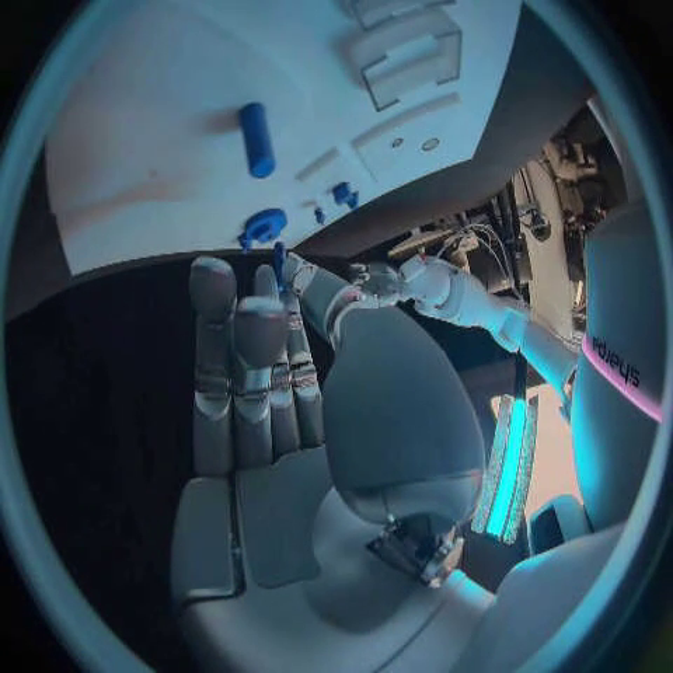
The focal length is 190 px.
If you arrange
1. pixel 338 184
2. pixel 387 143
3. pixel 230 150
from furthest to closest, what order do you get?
pixel 338 184, pixel 387 143, pixel 230 150

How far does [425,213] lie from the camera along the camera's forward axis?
0.49 metres

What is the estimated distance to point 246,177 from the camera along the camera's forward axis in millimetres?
146

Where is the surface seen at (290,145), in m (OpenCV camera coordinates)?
(-0.037, -0.134, 0.132)

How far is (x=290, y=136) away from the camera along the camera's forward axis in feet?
0.40

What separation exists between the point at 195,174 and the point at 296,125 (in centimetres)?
8.8

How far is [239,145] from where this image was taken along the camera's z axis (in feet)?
0.35

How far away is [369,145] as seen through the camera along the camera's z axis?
0.15m

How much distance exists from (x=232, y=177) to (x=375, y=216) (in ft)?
1.13

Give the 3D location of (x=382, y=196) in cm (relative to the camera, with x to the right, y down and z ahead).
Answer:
(9.1, -20.6, 30.7)

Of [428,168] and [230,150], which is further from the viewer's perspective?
[428,168]

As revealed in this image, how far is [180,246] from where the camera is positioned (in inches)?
7.26

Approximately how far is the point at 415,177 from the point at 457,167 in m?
0.09

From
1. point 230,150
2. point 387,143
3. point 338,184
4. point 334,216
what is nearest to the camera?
point 230,150

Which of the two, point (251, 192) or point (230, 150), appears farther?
point (251, 192)

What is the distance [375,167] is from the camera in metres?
0.20

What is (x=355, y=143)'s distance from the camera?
15.4cm

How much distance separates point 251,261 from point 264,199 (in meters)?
0.15

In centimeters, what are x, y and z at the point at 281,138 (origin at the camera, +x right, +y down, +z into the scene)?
(-4.2, -13.0, 12.0)

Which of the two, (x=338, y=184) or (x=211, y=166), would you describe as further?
(x=338, y=184)

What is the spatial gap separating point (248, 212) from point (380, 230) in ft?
1.45

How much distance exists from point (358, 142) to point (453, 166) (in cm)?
21.0

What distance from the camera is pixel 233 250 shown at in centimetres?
28.1
